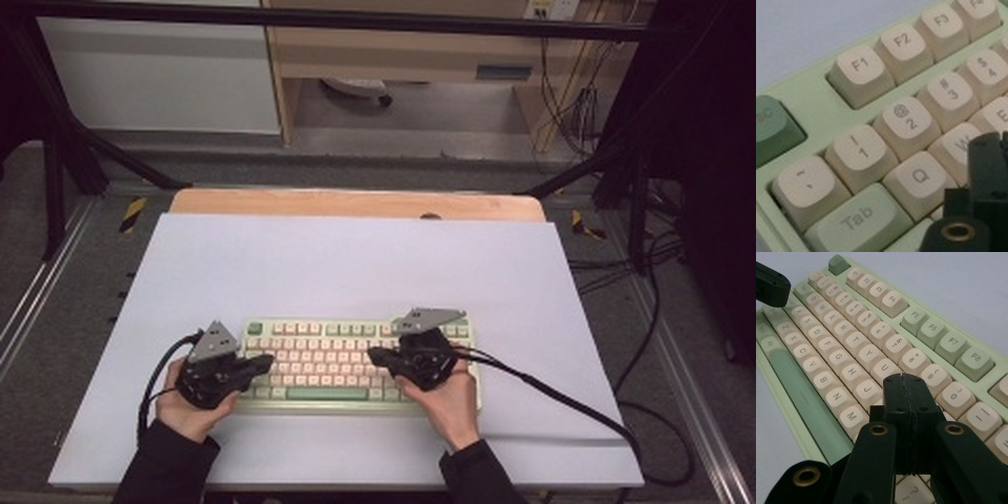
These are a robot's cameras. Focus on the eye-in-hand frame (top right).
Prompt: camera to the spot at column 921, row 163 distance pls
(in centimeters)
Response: Somewhere near 13.0 cm.

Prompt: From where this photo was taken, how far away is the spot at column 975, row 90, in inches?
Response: I'd say 5.8 in.

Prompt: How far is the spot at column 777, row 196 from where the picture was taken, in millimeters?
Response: Its depth is about 130 mm.

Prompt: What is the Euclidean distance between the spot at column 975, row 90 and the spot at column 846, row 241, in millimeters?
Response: They're about 70 mm apart.

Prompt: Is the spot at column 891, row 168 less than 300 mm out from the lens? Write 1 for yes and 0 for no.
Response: 1

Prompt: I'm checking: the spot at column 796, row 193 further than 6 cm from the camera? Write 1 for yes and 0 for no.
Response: 1

